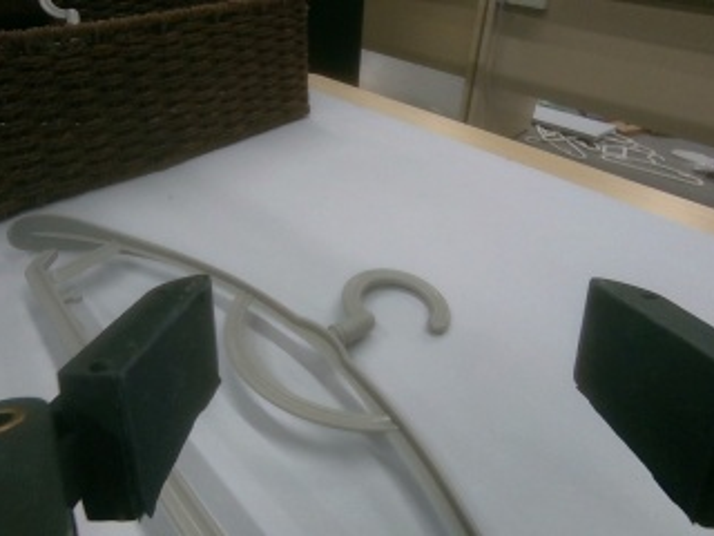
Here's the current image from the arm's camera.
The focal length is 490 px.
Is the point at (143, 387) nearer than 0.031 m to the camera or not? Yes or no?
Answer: No.
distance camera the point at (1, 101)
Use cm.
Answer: 32.1 cm.
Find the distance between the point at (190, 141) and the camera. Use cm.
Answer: 43.4 cm.
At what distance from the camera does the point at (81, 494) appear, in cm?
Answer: 6.8 cm.
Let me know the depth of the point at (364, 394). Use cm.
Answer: 23.0 cm.
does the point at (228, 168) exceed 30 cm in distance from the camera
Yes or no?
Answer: Yes.
